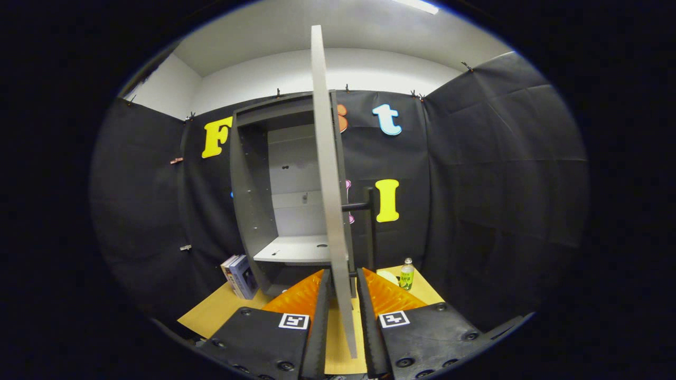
Could you check which is nearer to the camera, the small bottle or the spot at pixel [453, 164]? (Use "none" if it's out of view.)
Answer:
The small bottle.
At what distance from the camera does the spot at pixel [429, 266] appear?
Answer:
About 118.1 centimeters.
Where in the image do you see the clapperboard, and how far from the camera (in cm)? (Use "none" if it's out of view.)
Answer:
none
